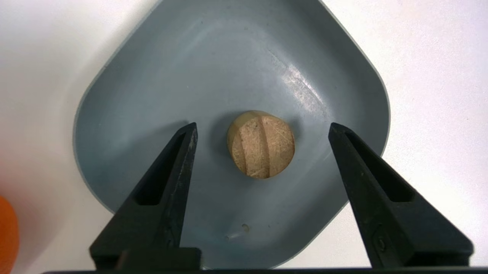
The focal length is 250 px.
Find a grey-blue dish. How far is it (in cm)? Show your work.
Location: (153, 76)
Edge pixels: (132, 34), (338, 211)
Span in the image = √((338 − 132)² + (211 − 34)²) = 272 px
Physical span ≈ 13.8 cm
Depth = focal length × physical span / span in the image = 250 × 13.8 / 272 = 12.7 cm
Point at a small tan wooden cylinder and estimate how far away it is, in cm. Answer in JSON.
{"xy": [261, 144], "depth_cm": 11.1}
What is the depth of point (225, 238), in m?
0.150
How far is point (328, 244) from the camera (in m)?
0.170
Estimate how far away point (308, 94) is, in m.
0.138
